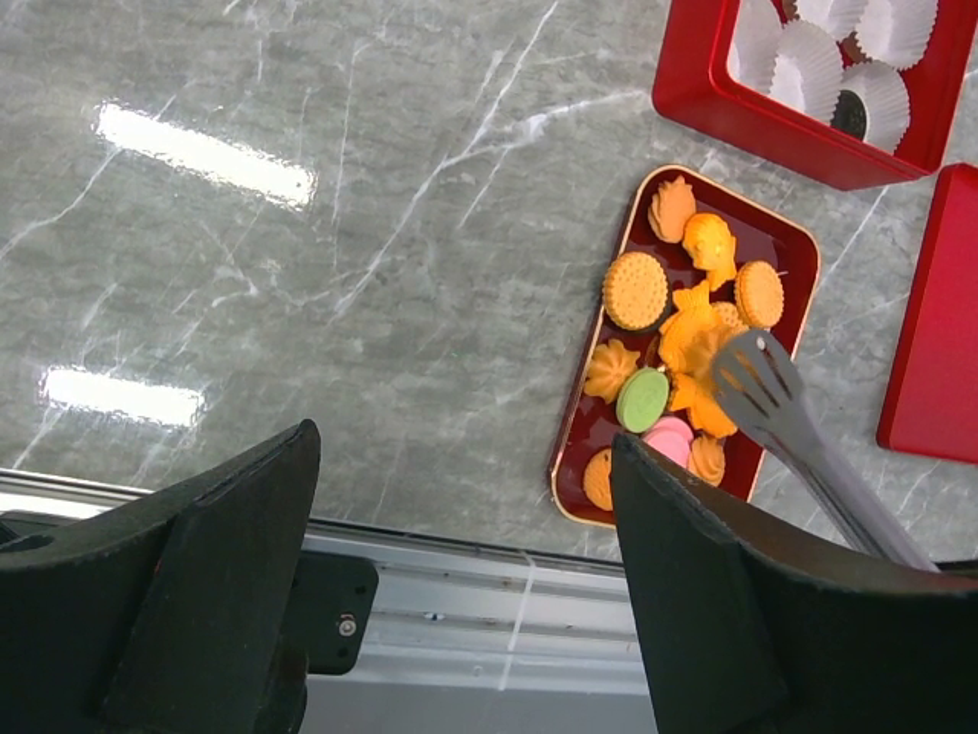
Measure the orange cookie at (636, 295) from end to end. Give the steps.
Real size ≈ 4.7 cm
Endpoints: (636, 253), (636, 329)
Size in the image = 329 - 253 = 76 px
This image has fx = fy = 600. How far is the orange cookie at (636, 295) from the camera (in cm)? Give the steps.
Distance = focal length * real size / size in the image = 600 * 4.7 / 76 = 37.1 cm
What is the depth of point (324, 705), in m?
0.363
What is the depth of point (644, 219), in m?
0.396
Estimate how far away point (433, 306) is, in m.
0.359
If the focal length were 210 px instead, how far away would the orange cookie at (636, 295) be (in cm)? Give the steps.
Distance = focal length * real size / size in the image = 210 * 4.7 / 76 = 13.0 cm
